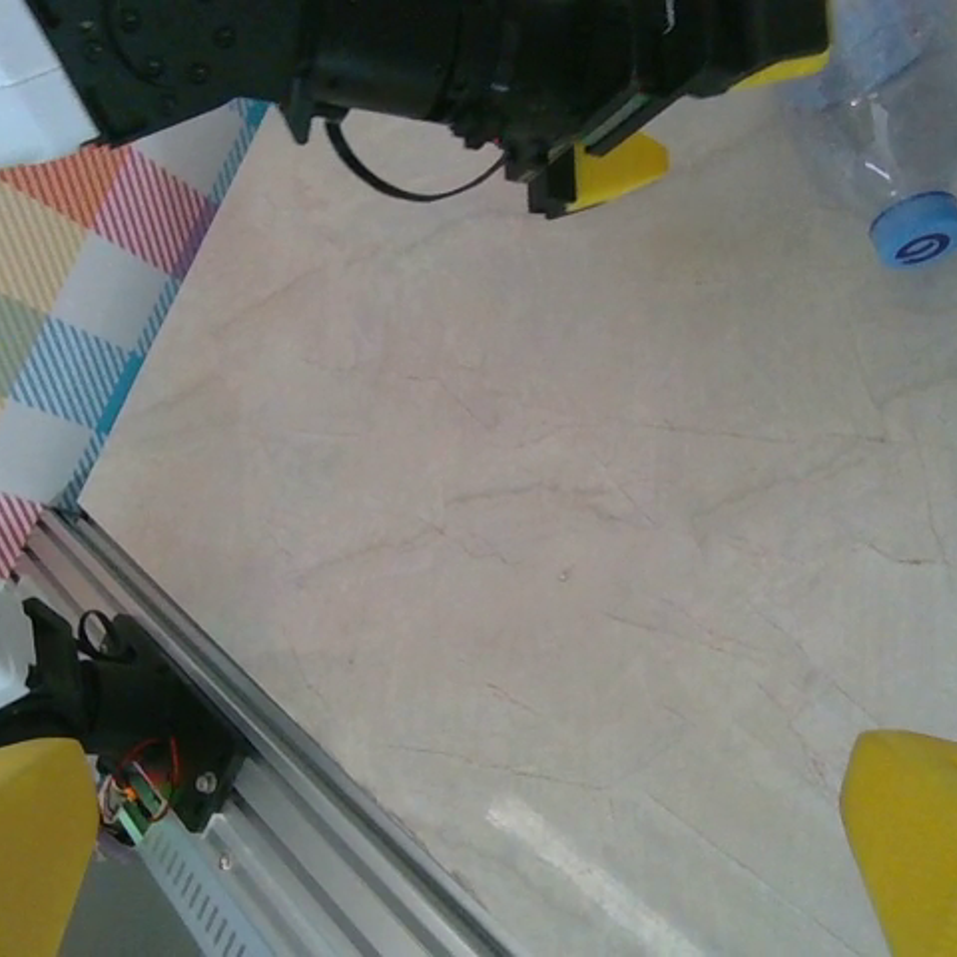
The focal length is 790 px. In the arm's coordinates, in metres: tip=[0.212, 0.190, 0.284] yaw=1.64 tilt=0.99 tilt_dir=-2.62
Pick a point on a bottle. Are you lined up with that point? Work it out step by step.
Bottle: pixel (876, 124)
Spot straight below the gripper: (859, 794)
Error right in the picture ≈ 0.065 m
Error up in the picture ≈ 0.256 m
Picture right, in the arm's axes = (cos(yaw), sin(yaw)) = (cos(1.64), sin(1.64)) = (-0.069, 0.998)
Picture up, in the arm's axes = (-sin(yaw), cos(yaw)) = (-0.998, -0.069)
Move = error right × picture right + error up × picture up = 0.065 × (-0.069, 0.998) + 0.256 × (-0.998, -0.069) = (-0.260, 0.047) m
Target = tip + move = (0.212, 0.190) + (-0.260, 0.047) = (-0.048, 0.237) m
Length of the move = √((-0.260)² + 0.047²) = 0.264 m
Lined up (within 0.02 m)? 0.264 ≥ 0.02, so no
